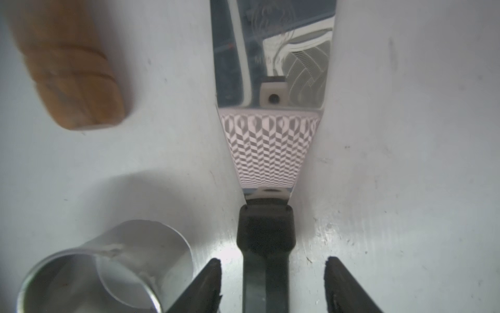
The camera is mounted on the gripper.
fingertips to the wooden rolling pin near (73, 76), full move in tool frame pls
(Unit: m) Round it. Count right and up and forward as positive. [-0.09, 0.08, 0.02]
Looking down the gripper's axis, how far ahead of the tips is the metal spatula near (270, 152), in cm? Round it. 2
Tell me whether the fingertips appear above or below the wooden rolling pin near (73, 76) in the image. below
